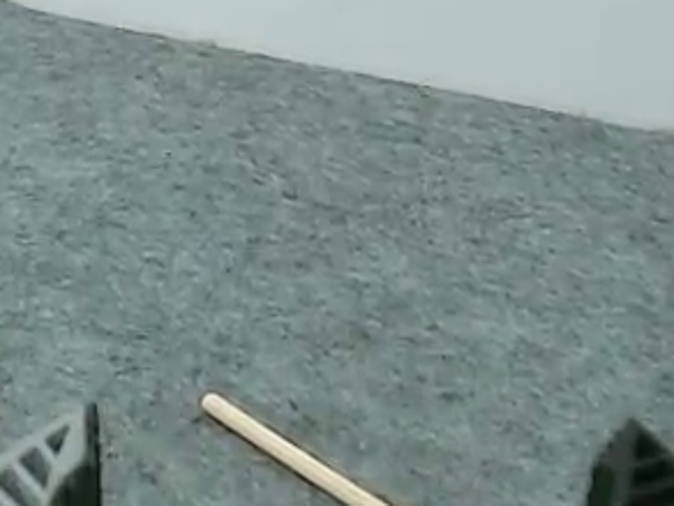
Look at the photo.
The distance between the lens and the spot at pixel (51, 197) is 342 mm.
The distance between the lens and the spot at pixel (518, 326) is 357 mm.
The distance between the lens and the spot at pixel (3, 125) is 366 mm.
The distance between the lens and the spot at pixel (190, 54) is 443 mm.
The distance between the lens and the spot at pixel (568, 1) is 463 mm.
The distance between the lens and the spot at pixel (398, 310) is 346 mm.
